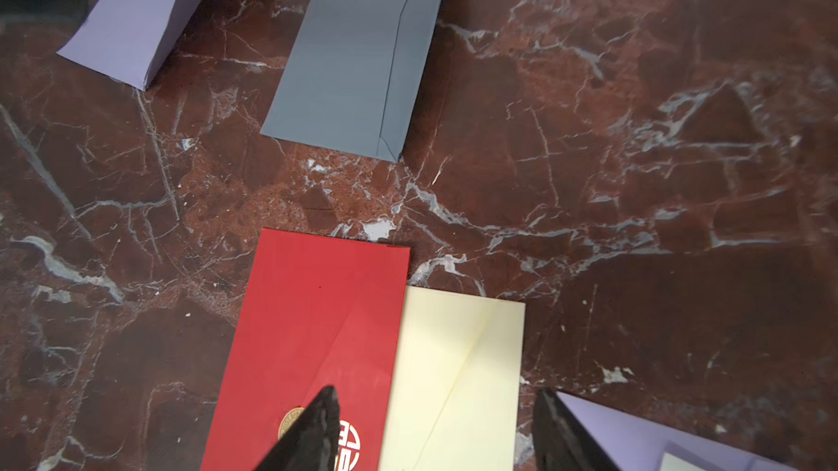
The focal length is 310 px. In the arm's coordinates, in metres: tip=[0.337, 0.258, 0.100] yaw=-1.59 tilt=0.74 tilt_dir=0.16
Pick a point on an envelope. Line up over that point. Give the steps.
Envelope: at (448, 447)
Where the gripper would land: (460, 358)
Error right in the image ≈ -0.007 m
Error up in the image ≈ -0.043 m
Image right, in the arm's axes = (cos(yaw), sin(yaw)) = (cos(-1.59), sin(-1.59)) = (-0.019, -1.000)
Image up, in the arm's axes = (-sin(yaw), cos(yaw)) = (1.000, -0.019)
Move = error right × image right + error up × image up = -0.007 × (-0.019, -1.000) + (-0.043) × (1.000, -0.019) = (-0.043, 0.008) m
New position = tip + move = (0.337, 0.258) + (-0.043, 0.008) = (0.294, 0.266) m
Distance to move = √((-0.043)² + 0.008²) = 0.044 m
Lined up before the move (within 0.02 m)? 0.044 ≥ 0.02, so no
